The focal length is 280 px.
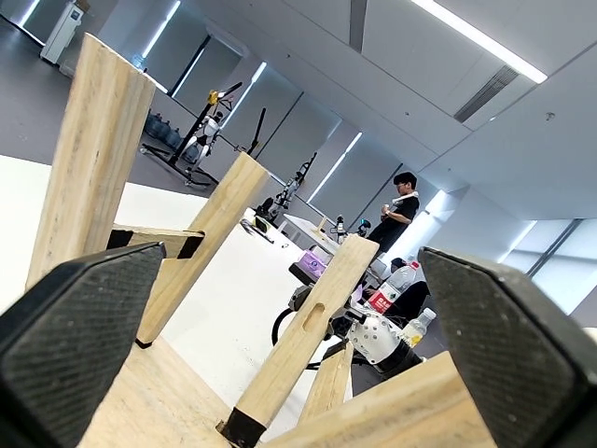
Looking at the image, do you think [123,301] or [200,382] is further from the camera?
[200,382]

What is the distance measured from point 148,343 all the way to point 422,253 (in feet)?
1.019

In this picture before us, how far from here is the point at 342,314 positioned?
29.9 cm

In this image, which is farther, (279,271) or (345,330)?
(279,271)

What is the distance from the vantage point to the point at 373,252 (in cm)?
30.5

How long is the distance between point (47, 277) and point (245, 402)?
25.8 cm

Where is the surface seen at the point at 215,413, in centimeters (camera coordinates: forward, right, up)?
(29.6, -8.8, -18.2)

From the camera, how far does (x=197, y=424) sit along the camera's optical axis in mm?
270

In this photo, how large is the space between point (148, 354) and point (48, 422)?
11.32 inches

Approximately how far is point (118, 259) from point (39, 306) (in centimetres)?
2.4

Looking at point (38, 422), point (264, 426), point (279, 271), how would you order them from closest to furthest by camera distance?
point (38, 422) → point (264, 426) → point (279, 271)

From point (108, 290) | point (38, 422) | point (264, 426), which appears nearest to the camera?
point (38, 422)

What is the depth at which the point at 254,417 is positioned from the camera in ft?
0.874

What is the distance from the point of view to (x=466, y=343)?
0.071m

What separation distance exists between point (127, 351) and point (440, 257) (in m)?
0.095

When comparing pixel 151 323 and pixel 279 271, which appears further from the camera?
pixel 279 271

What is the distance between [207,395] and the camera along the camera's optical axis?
12.14 inches

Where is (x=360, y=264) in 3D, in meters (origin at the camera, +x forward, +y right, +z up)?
(0.299, 0.064, -0.028)

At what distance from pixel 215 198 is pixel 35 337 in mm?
264

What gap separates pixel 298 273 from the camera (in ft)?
3.298

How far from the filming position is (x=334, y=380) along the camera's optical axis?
13.02 inches

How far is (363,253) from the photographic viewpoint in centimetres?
30.3

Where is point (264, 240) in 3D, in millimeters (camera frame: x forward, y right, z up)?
(1115, -141, -7)
